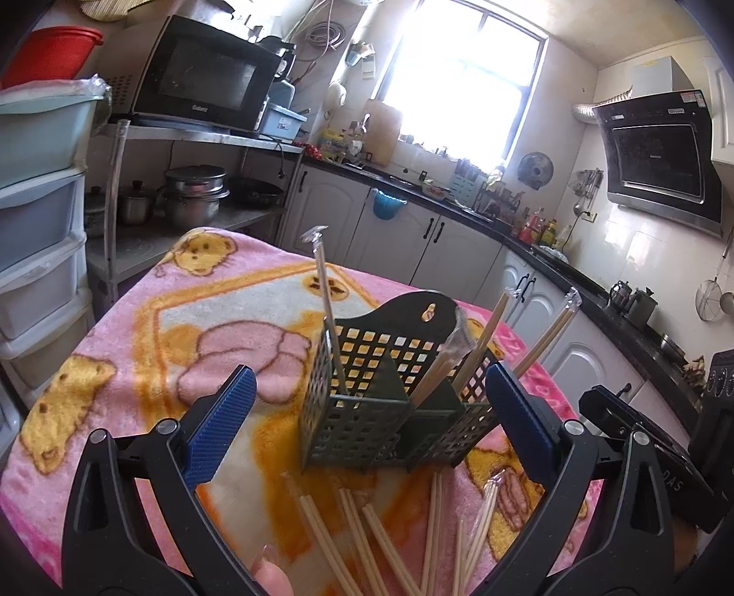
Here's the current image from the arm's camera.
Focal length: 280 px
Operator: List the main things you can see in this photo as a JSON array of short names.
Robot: ["microwave", "metal shelf", "cooking pots", "plastic drawers", "red basin", "window", "range hood", "kitchen cabinets", "dark countertop", "patterned blanket", "utensil caddy", "chopsticks", "gripper jaws"]
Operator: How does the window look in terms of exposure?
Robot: Overexposed, blown out to white
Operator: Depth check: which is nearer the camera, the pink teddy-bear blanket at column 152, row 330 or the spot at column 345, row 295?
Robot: The pink teddy-bear blanket at column 152, row 330
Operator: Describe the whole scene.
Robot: A gripper with two blue-padded jaws is held over a table covered by a pink, fuzzy blanket with cartoon bears, in a kitchen. In front of it is a dark, perforated utensil caddy holding some wrapped chopsticks, with more chopsticks lying on the blanket. Behind are a shelf with a microwave and pots, pale cabinets under a dark counter, a bright window and a black range hood.
